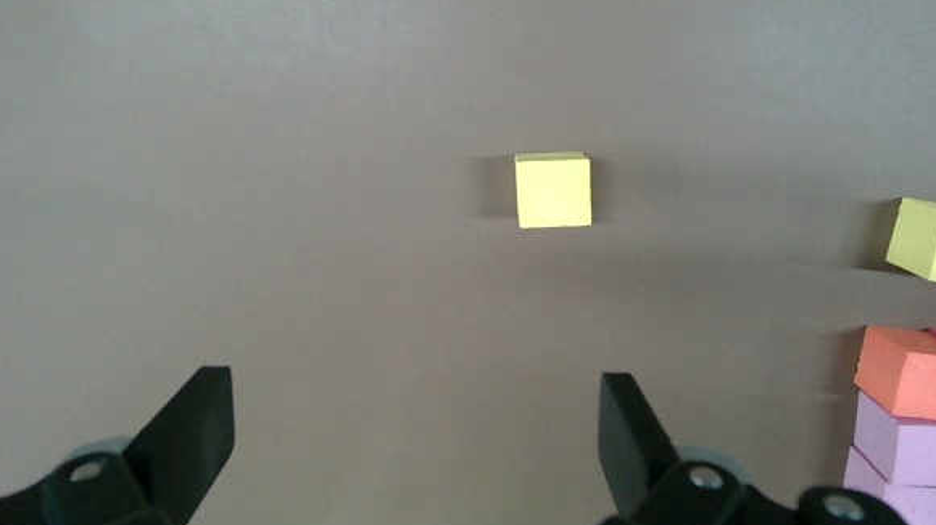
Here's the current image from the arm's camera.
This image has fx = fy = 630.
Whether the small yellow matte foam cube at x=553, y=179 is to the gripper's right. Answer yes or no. yes
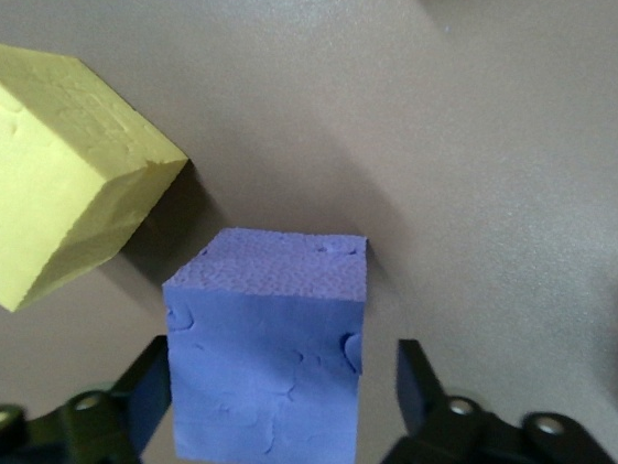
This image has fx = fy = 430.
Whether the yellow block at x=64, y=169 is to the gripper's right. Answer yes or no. no
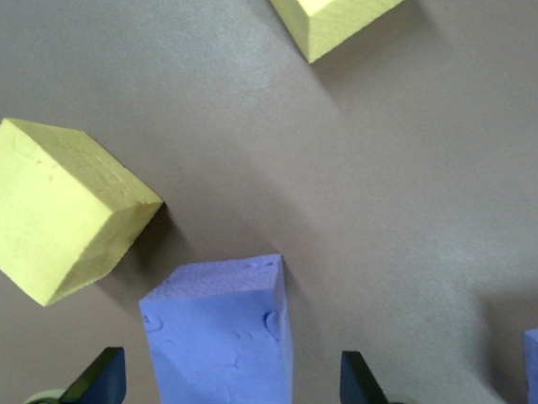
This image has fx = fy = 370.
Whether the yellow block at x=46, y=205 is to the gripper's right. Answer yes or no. no
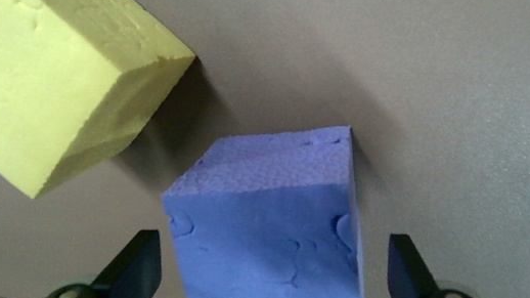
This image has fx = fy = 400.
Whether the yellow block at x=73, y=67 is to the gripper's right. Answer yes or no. no
